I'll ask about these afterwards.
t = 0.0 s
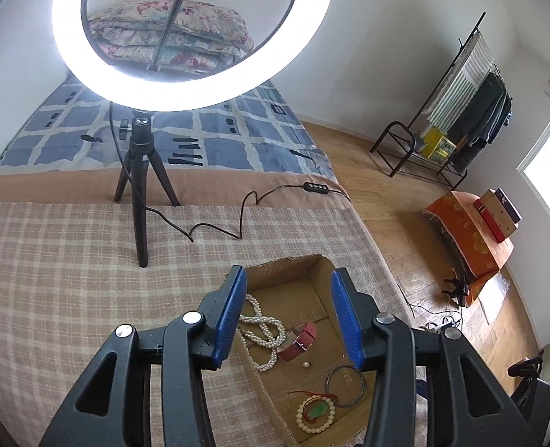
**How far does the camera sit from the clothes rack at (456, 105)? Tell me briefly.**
Around 1.355 meters.

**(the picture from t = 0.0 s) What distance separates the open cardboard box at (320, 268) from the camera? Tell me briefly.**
Looks like 0.369 meters.

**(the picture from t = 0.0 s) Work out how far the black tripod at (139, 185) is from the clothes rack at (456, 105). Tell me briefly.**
About 2.209 meters apart.

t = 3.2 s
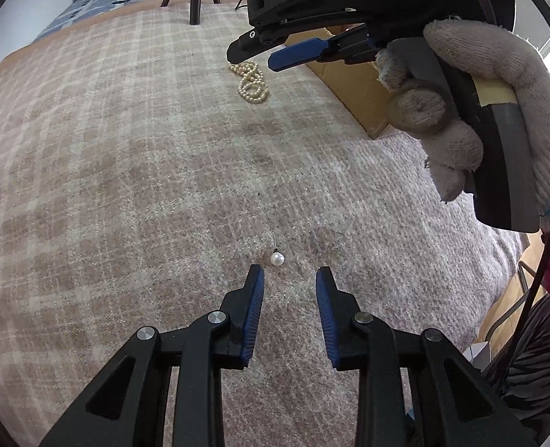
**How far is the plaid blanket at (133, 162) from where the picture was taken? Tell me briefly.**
Its depth is about 0.148 meters.

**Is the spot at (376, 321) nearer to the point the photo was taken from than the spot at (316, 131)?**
yes

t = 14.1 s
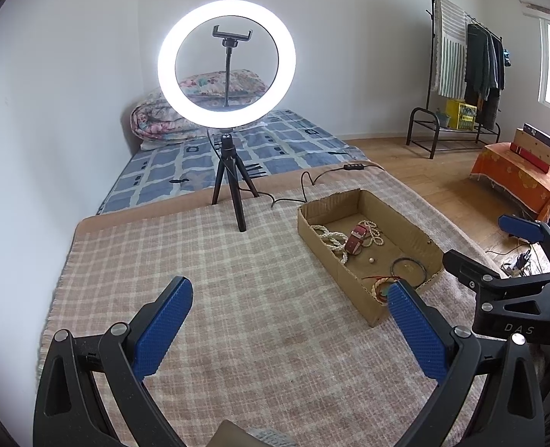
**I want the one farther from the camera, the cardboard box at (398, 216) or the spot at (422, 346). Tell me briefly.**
That would be the cardboard box at (398, 216).

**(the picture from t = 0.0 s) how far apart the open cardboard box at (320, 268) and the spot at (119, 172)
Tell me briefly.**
Estimated: 0.408 meters.

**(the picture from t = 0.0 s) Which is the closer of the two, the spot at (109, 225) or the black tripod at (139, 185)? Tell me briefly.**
It looks like the black tripod at (139, 185) is nearer.

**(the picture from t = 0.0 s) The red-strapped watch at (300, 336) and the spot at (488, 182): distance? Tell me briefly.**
I'd say 3.138 meters.

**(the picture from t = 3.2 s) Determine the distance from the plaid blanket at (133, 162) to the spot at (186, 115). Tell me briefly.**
approx 0.062 meters

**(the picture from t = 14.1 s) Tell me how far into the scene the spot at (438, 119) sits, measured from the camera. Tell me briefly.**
That's 1.407 meters.

